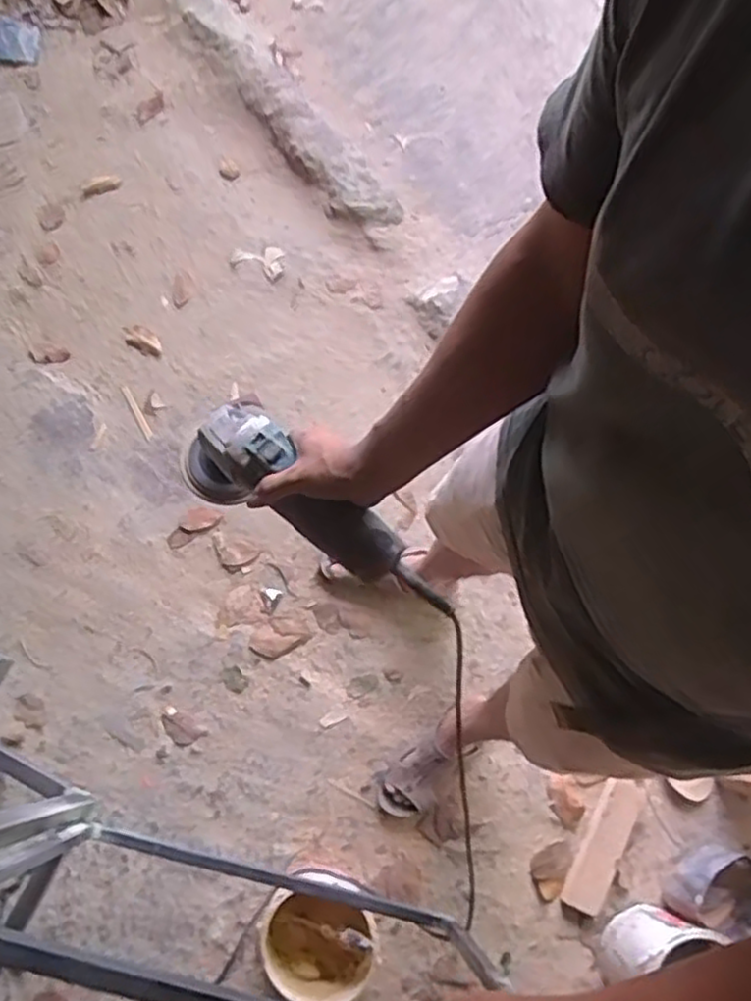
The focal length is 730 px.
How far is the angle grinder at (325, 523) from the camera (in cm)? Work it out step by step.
Edges: (184, 470), (451, 606)
Physical span ≈ 31.1 cm
Span in the image = √((451 − 184)² + (606 − 470)²) = 300 px
Distance = focal length × physical span / span in the image = 730 × 31.1 / 300 = 75.7 cm
